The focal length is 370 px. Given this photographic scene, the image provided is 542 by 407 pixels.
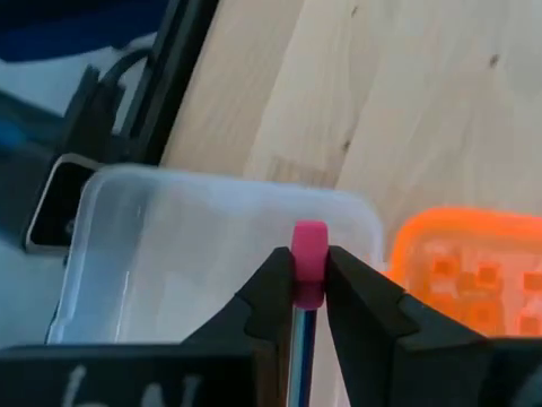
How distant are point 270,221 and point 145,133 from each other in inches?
3.24

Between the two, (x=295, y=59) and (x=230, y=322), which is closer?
(x=230, y=322)

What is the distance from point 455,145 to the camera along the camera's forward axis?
0.533 ft

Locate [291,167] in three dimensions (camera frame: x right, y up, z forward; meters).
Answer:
(0.010, 0.017, 0.181)

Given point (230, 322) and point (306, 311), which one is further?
point (306, 311)

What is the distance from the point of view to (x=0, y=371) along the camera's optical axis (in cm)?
3.6

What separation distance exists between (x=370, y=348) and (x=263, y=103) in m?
0.144

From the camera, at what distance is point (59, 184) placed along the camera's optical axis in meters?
0.158

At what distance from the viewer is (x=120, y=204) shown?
186mm

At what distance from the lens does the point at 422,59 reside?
0.171 meters

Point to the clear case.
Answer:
(162, 231)

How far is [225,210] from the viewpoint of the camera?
18.8cm

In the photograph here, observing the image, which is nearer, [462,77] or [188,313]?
[462,77]

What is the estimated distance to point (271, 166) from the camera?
0.604 ft

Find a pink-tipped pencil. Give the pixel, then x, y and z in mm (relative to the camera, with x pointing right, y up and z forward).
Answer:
(306, 254), at (9, -13, 95)

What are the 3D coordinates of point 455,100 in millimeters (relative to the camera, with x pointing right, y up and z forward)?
(84, 47, 165)

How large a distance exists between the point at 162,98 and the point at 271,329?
0.555 ft

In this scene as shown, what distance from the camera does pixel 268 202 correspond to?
18.2 cm

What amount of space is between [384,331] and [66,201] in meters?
0.150
